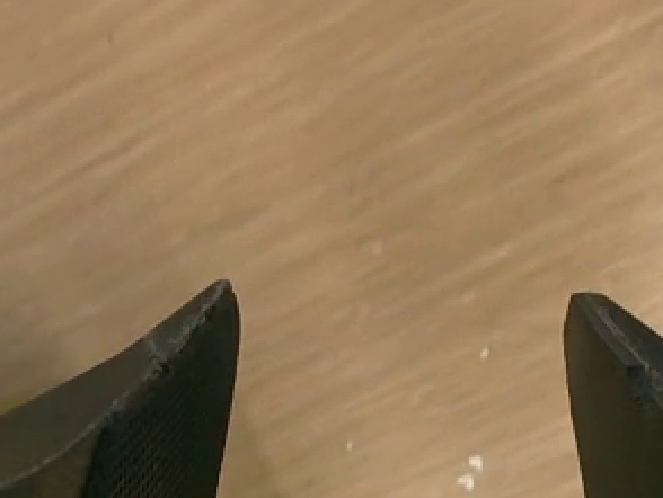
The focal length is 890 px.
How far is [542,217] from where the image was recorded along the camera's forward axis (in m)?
0.41

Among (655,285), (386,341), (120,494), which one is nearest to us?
(120,494)

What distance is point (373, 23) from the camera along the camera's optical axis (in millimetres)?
432

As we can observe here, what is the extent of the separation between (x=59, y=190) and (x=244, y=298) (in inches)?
4.78

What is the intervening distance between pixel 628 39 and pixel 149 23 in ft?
0.81

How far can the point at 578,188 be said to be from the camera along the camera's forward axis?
15.74 inches

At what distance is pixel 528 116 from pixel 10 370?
1.013ft

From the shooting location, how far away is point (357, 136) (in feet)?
1.43

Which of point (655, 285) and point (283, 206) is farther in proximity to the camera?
point (283, 206)

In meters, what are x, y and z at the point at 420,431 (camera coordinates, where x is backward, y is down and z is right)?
(-0.426, 0.087, 0.043)

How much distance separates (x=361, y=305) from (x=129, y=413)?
0.34 metres

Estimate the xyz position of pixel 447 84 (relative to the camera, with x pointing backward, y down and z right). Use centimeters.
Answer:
(-42.0, -7.9, 5.6)

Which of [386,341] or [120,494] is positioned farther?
[386,341]

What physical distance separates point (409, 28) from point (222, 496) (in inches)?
9.93

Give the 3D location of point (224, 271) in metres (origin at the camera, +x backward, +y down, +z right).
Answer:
(-0.460, 0.011, -0.053)

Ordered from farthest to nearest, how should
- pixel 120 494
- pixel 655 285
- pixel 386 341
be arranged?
pixel 386 341 > pixel 655 285 > pixel 120 494

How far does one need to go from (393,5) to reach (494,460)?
22.4 cm

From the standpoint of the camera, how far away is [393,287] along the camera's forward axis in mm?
430

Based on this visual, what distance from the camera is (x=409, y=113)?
1.399 ft

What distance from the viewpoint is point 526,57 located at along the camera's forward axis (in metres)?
0.41

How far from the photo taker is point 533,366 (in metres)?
0.41

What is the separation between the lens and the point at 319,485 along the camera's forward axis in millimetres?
443

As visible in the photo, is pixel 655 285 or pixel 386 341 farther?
pixel 386 341
